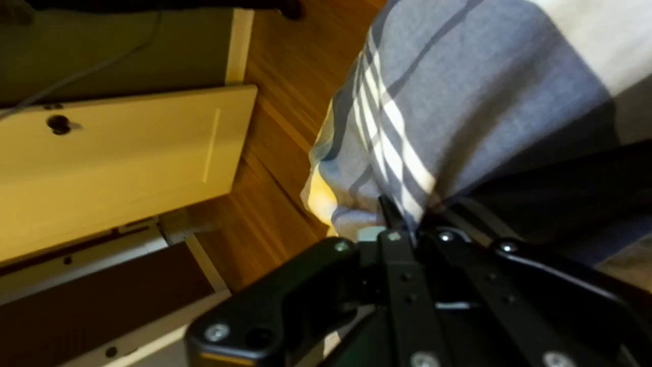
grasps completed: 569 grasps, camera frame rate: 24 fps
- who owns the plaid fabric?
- i can't tell who owns it from a photo.
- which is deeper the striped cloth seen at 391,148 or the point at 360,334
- the striped cloth seen at 391,148
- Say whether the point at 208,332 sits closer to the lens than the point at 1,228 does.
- yep
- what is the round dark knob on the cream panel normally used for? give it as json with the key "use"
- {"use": "gripping to pull or push it open and closed"}
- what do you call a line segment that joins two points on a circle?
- it's called a chord.
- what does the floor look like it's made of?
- reddish-brown wood
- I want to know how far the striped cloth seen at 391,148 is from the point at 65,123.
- 56.7 inches
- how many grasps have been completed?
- 569 grasps
